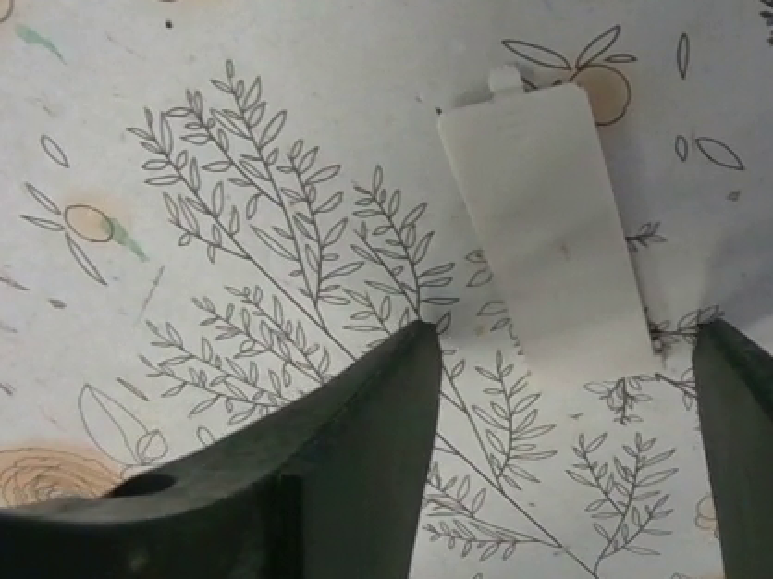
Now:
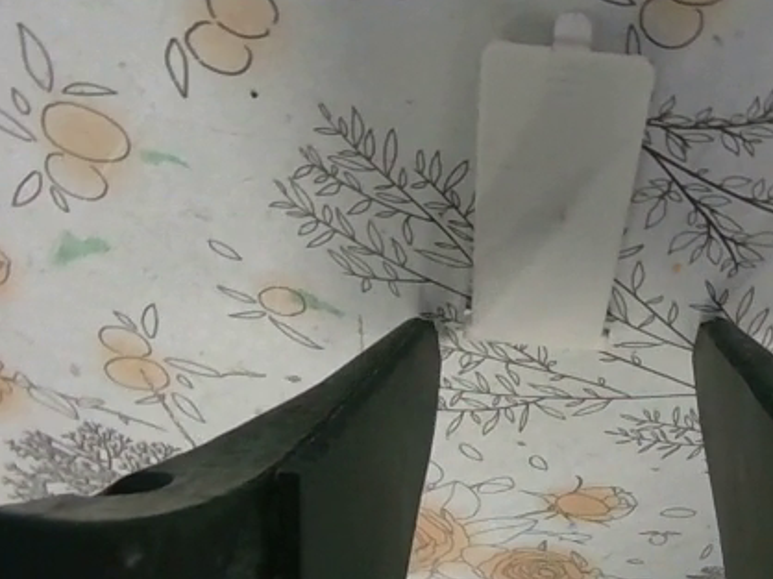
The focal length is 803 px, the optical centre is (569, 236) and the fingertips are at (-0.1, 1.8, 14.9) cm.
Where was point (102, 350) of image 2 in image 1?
out of view
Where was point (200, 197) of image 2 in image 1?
[58, 92]
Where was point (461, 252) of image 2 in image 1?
[293, 244]
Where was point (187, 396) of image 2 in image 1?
out of view
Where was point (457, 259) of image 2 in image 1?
[286, 249]
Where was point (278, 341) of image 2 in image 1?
[61, 260]
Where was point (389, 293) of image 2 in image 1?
[204, 256]
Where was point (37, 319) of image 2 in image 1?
out of view
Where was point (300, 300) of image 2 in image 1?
[109, 229]
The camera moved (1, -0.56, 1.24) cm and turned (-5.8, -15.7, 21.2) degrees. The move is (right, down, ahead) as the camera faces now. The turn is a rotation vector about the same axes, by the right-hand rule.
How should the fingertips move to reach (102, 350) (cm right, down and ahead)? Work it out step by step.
In image 1: out of view, so can't triangulate
Estimated depth: about 15.8 cm
Right of the camera = (x - centre x) * depth / focal length = (102 - 569) * 15.8 / 803 = -9.2 cm
Down from the camera = (y - centre y) * depth / focal length = (350 - 236) * 15.8 / 803 = 2.2 cm
From the fingertips = (right, down, depth) - fingertips = (-9.2, 2.2, 15.8) - (-0.1, 1.8, 14.9) = (-9.1, 0.4, 0.9) cm
Would the fingertips close on that exact spot? no
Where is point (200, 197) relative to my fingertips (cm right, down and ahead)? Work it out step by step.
In image 1: (58, 92)
Lens distortion: small
Without the rotation = (58, 92) rotated by (5.8, 15.7, -21.2) degrees = (291, 168)
Shift in x = 291 - 200 = 91 px
Pixels from centre = 291 - 569 = -278 px
Depth = (focal length * move right - pixels from centre * move ahead) / shift = (803 * 1 - (-278) * 1.24) / 91 = (803 - (-344.72)) / 91 = 1147.72 / 91 = 12.6 cm
Right of the camera = (x - centre x) * depth / focal length = (200 - 569) * 12.6 / 803 = -5.8 cm
Down from the camera = (y - centre y) * depth / focal length = (197 - 236) * 12.6 / 803 = -0.6 cm
From the fingertips = (right, down, depth) - fingertips = (-5.8, -0.6, 12.6) - (-0.1, 1.8, 14.9) = (-5.7, -2.4, -2.3) cm
Would the fingertips close on that exact spot? no
